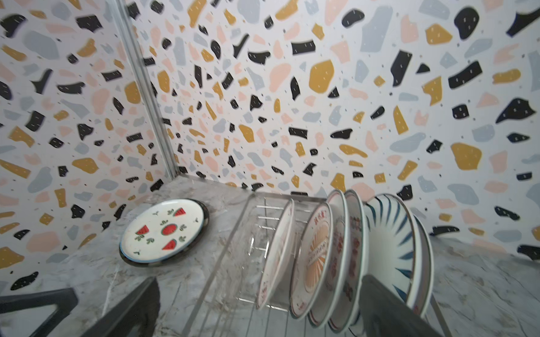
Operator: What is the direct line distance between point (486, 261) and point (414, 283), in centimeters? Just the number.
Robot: 35.0
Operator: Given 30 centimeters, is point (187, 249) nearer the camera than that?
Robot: no
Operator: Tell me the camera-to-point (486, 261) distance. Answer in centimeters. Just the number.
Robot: 43.6
